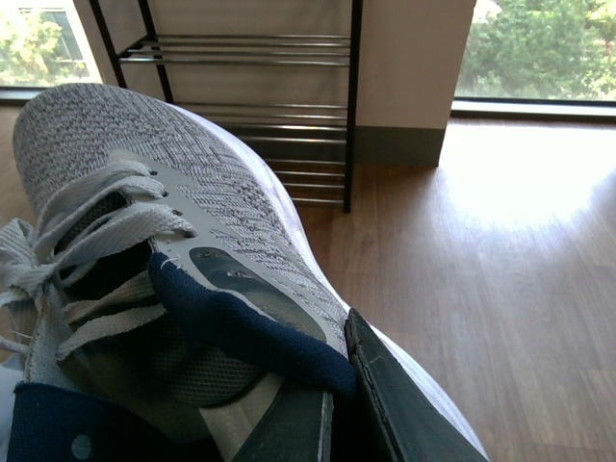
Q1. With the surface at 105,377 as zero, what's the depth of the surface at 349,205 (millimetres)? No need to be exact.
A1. Roughly 861 millimetres

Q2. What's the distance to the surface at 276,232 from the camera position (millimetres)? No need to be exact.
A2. Roughly 133 millimetres

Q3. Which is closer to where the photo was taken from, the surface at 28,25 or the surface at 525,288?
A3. The surface at 525,288

